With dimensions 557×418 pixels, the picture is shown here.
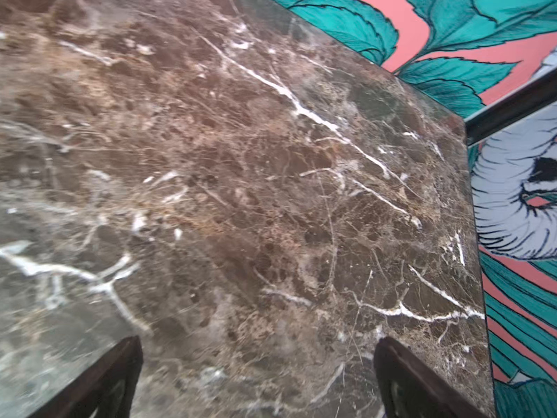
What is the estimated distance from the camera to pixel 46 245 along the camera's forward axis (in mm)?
146

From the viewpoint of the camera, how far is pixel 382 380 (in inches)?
3.52

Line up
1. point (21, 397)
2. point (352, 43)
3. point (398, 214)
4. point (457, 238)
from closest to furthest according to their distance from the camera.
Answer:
point (21, 397), point (398, 214), point (457, 238), point (352, 43)

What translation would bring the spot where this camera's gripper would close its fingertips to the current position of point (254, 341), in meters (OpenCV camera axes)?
(-0.010, 0.046, 0.092)

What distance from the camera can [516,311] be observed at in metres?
0.336

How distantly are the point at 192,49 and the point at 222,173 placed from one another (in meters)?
0.137

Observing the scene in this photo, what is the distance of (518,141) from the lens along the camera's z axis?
414 millimetres

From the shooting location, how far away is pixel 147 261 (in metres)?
0.169

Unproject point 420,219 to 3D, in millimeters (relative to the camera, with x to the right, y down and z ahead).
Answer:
(172, 13, 307)

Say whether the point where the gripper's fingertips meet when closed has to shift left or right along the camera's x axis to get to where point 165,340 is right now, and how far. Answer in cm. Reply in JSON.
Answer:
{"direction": "left", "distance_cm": 7.1}

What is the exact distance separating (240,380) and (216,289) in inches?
2.55

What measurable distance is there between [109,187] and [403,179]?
1.070ft

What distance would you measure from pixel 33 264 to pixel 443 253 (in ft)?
1.310

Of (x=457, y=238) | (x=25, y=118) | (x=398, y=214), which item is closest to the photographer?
(x=25, y=118)

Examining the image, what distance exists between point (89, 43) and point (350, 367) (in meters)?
0.360

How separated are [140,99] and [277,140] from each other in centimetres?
13.7

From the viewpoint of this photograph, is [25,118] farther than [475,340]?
No

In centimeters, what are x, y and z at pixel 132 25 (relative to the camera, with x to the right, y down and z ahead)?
(-14.7, -17.1, 22.6)

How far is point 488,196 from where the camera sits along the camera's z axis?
422 millimetres

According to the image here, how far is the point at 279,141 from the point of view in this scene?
0.838 ft

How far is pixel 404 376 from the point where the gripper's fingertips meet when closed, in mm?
52

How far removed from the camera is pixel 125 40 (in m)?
0.218

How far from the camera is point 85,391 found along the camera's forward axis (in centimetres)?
5.8

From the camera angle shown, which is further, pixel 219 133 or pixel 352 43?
pixel 352 43

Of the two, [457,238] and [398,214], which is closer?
[398,214]

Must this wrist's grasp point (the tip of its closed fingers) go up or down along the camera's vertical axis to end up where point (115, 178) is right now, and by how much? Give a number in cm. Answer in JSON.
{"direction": "up", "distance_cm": 7.7}

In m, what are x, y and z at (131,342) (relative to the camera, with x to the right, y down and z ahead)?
(-0.055, 0.046, 0.081)
